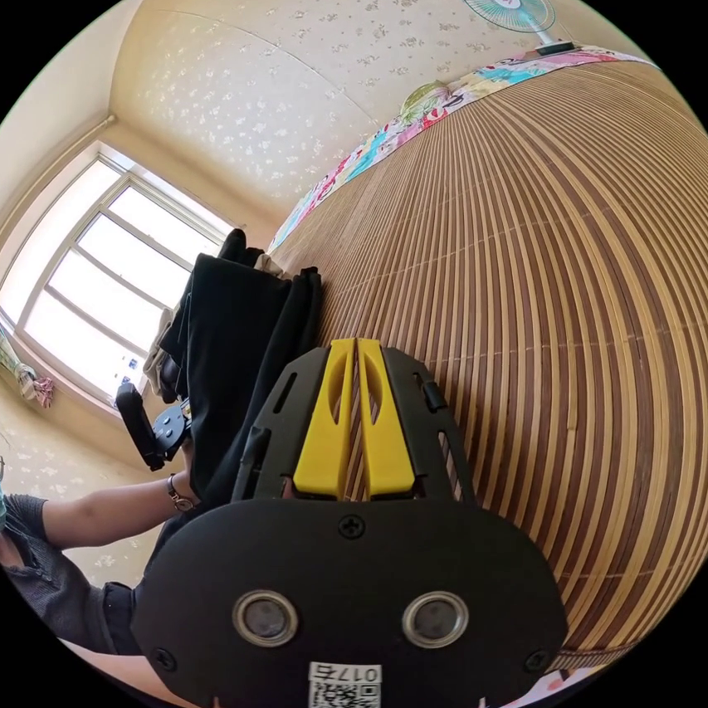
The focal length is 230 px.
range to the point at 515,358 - 0.130 metres.
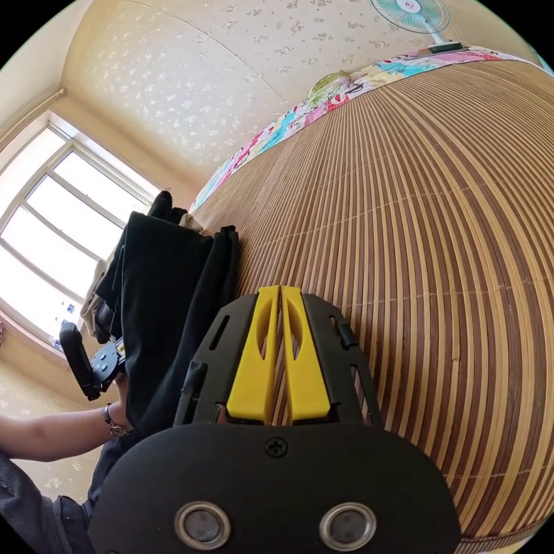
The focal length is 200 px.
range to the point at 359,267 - 0.192 metres.
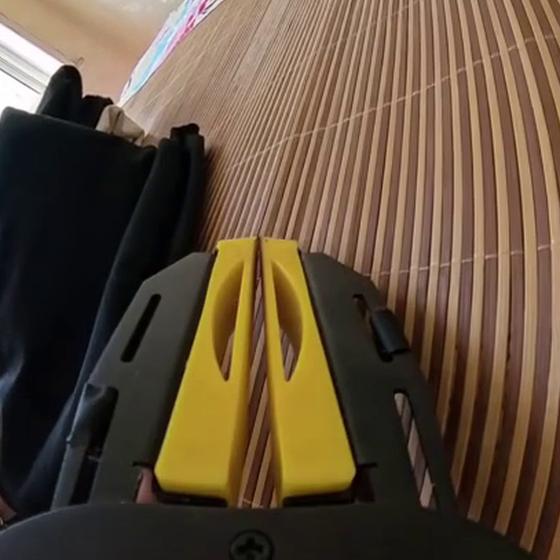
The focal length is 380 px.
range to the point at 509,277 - 0.136 metres.
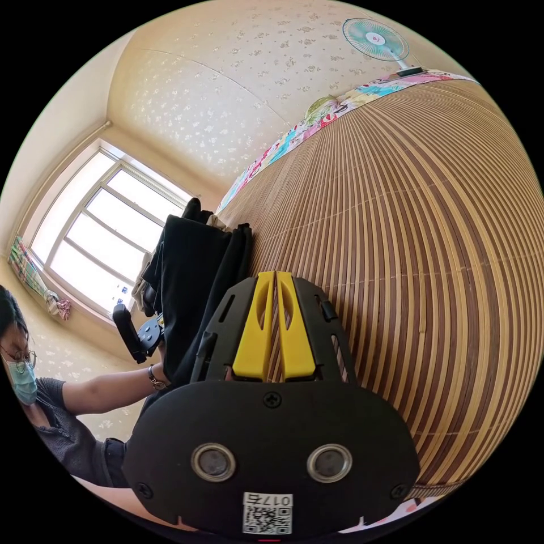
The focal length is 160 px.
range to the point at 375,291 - 0.131 metres.
